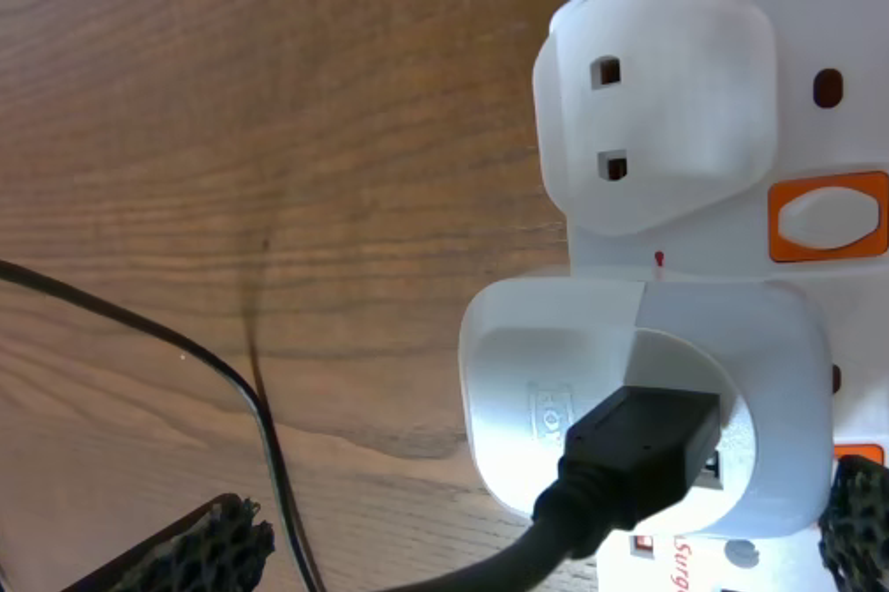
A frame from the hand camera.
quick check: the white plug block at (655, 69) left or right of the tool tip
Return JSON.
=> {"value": "right"}
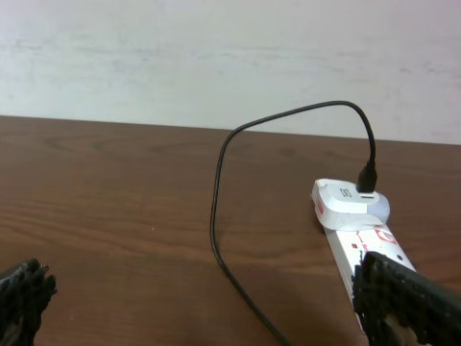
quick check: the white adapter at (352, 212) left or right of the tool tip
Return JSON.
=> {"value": "right"}
